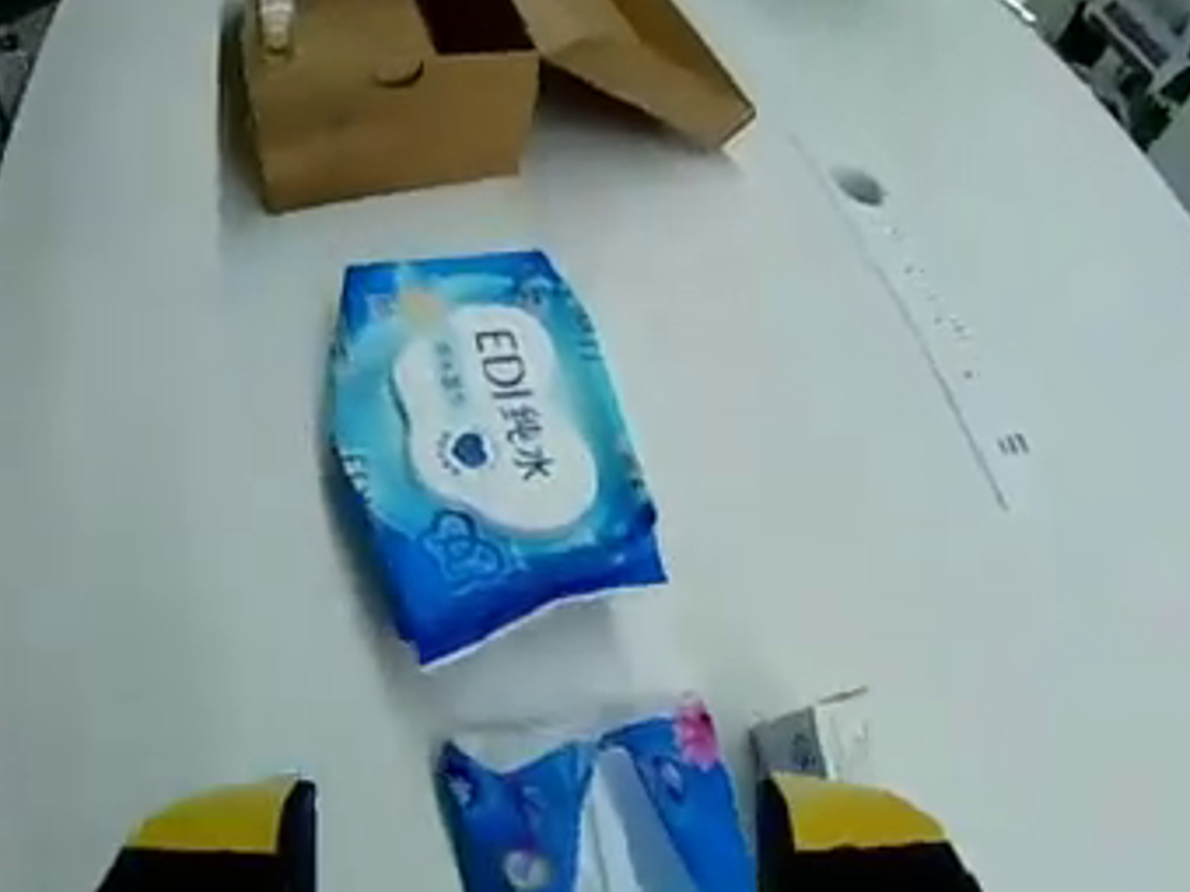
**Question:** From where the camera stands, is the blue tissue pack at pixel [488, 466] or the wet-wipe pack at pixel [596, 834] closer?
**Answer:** the wet-wipe pack

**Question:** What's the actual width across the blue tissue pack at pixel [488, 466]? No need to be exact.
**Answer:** ~5 inches

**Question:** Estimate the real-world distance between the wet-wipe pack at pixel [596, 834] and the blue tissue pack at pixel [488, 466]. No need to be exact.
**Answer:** ~6 inches

